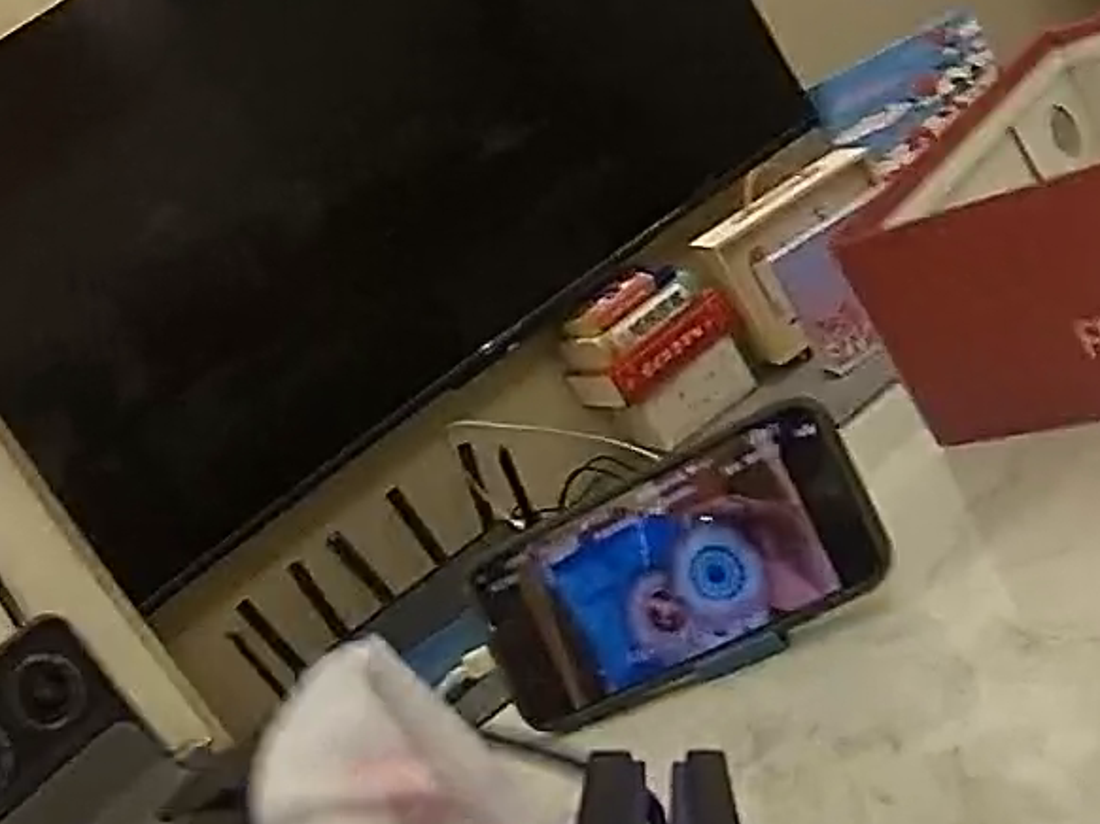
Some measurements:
1. Which way should the wrist camera pan, left or right, to push the phone out of the image soonest?
left
2. Would turning the camera left swing it away from or toward the phone?
away from
